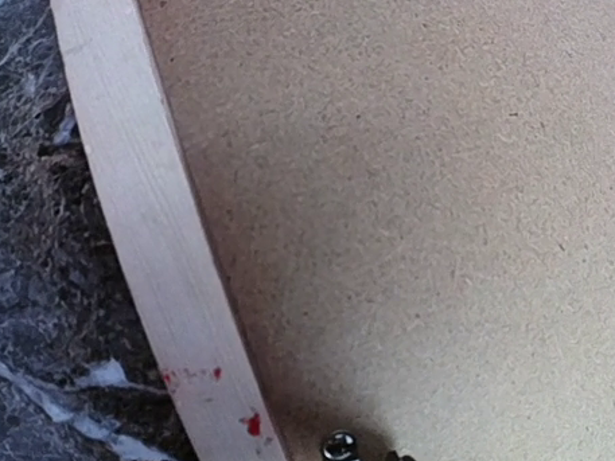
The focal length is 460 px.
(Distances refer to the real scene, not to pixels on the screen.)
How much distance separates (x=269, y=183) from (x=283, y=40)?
1.16 inches

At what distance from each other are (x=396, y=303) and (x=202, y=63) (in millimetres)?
62

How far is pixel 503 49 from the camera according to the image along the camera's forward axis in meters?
0.099

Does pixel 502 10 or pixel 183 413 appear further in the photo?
pixel 502 10

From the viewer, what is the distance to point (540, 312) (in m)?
0.102

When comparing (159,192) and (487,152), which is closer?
(159,192)

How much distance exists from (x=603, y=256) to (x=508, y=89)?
5.2 centimetres

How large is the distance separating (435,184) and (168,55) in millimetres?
61

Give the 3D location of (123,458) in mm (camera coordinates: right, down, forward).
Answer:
(-42, 53, 91)

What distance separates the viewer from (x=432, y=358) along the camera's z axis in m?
0.096

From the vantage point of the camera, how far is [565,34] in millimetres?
104

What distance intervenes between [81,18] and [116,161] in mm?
29

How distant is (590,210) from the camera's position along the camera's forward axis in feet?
0.347

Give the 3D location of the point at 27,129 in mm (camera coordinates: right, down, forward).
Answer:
(-60, -22, 86)

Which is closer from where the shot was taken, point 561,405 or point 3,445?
point 3,445

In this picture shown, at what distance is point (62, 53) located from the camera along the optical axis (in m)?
0.074

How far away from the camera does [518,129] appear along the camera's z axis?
0.329 feet

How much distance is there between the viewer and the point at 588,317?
10.6cm

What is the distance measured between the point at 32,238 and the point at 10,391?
3.6cm

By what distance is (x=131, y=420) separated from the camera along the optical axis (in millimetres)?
92

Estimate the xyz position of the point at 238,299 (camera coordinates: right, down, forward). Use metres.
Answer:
(-0.013, 0.013, 0.088)
